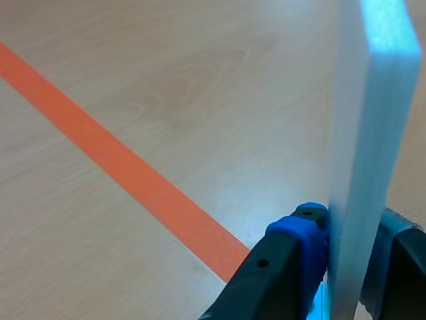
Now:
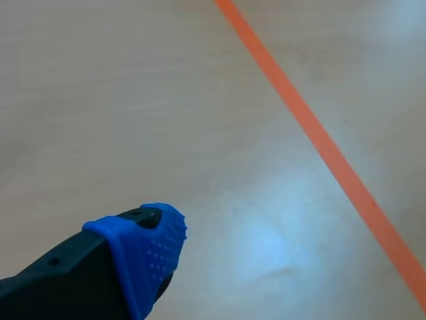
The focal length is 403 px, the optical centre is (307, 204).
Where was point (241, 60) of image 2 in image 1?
[46, 150]
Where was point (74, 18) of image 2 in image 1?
out of view
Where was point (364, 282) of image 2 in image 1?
out of view
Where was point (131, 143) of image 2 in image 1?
out of view
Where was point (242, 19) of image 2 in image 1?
[38, 80]
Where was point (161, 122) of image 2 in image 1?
out of view
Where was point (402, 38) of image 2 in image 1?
[289, 18]
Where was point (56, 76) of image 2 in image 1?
out of view
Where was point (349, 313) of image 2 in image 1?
out of view
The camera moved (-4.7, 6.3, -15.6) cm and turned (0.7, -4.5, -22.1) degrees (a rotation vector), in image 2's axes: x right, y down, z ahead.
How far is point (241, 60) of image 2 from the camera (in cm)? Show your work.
Same point in image 1: (46, 150)
Lens distortion: small
Without the rotation = (46, 150) rotated by (-0.7, 4.5, 22.1) degrees = (125, 73)
Shift in x = 125 - 241 = -116 px
Pixels from centre = 125 - 307 = -182 px
Depth = (focal length · move right - pixels from centre · move ahead) / shift = (403 · (-4.7) - (-182) · (-15.6)) / (-116) = (-1894.1 - 2839.2) / (-116) = -4733.3 / (-116) = 40.8 cm
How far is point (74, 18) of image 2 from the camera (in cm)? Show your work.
Same point in image 1: out of view, so can't triangulate
Depth by eye ≈ 39.0 cm
